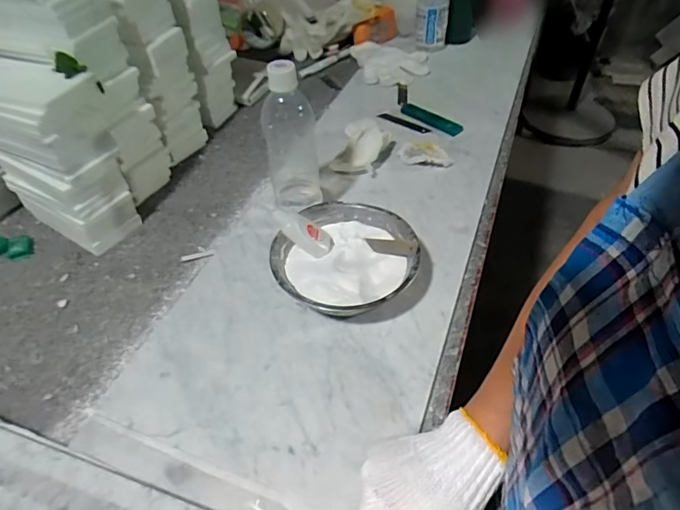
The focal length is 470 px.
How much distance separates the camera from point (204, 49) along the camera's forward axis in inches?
30.25

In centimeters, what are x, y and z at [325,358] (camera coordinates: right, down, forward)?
(-1.5, 10.9, 49.2)

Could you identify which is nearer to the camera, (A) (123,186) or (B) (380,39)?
(A) (123,186)

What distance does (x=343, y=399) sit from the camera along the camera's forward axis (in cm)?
45.9

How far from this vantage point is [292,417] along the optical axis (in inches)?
17.71

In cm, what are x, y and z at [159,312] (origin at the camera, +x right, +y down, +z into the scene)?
(-21.6, 6.8, 56.0)

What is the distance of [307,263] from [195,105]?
1.369 ft

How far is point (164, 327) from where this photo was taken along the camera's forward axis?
536 millimetres

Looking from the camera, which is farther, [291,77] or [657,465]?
[291,77]

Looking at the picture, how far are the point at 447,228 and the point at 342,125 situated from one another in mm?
303

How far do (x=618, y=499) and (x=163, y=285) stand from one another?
0.53 meters

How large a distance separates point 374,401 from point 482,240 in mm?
277

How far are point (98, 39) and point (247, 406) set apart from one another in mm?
495

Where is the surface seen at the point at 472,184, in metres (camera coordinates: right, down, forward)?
(0.196, -0.105, 0.694)

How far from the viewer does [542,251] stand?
1843 millimetres

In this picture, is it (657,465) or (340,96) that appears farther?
(340,96)

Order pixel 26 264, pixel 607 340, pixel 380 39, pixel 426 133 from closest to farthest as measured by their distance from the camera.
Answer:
pixel 607 340 → pixel 26 264 → pixel 426 133 → pixel 380 39

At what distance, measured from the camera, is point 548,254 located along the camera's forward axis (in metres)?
1.82

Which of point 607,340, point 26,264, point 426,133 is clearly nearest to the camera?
point 607,340

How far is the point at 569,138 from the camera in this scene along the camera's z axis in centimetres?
239.8

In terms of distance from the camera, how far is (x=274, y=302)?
547mm

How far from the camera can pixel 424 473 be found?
0.33 meters

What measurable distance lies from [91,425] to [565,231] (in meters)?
1.85
